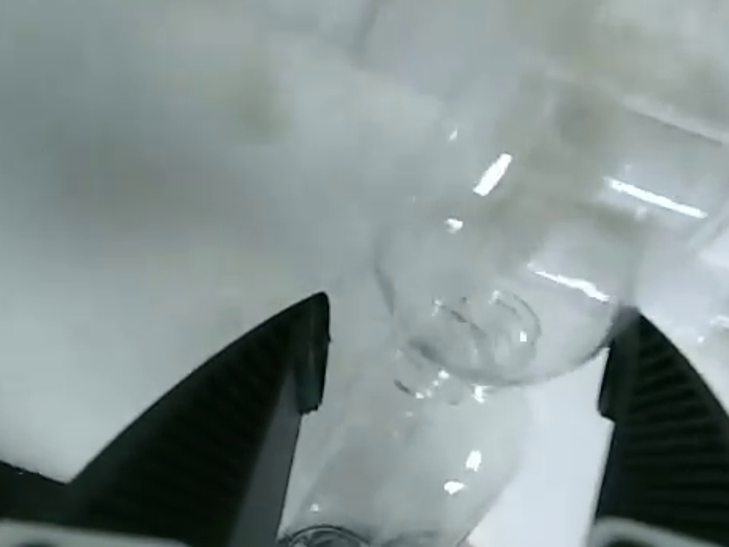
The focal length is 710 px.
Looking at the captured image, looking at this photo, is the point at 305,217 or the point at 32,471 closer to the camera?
the point at 305,217

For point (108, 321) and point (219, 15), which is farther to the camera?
point (108, 321)

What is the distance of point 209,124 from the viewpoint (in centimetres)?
14.0

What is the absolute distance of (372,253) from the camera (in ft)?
0.53

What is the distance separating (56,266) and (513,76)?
0.11 metres

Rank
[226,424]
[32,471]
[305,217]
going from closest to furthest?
[226,424], [305,217], [32,471]

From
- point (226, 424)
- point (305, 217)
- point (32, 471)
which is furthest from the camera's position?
point (32, 471)

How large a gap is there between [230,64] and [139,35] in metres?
0.02

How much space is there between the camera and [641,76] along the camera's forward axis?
0.14 meters

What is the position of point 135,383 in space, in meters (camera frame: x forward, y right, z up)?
(0.191, -0.060, -0.029)

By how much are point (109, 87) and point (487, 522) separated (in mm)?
168

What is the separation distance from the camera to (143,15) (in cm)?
12.7

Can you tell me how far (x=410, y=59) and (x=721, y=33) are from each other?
0.190ft

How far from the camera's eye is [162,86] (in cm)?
13.5

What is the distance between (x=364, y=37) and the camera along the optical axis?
13.2 cm

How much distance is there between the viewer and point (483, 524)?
225mm

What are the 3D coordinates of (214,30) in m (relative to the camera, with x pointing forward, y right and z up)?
(0.129, -0.027, 0.044)

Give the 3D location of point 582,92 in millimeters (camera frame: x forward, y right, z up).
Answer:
(137, 43, 35)

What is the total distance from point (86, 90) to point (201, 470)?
0.08 meters

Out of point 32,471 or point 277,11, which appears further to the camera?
point 32,471

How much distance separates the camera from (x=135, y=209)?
153 mm

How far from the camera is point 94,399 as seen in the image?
0.644ft

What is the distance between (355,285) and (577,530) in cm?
11.7
